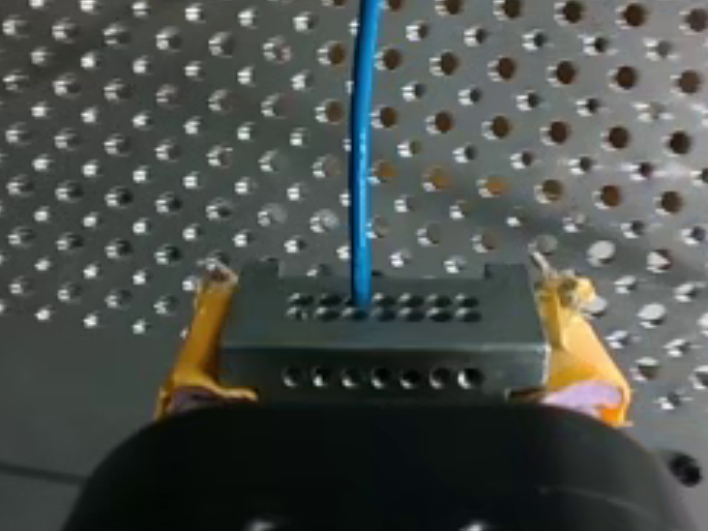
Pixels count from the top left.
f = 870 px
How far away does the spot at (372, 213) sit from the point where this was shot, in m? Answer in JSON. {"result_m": 0.331}
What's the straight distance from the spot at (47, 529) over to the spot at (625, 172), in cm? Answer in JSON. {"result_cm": 27.4}
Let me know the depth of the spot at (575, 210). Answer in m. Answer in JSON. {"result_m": 0.317}
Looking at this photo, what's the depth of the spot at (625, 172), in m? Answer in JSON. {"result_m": 0.309}
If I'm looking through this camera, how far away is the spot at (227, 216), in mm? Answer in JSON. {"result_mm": 337}
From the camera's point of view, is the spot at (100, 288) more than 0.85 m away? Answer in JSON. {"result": false}
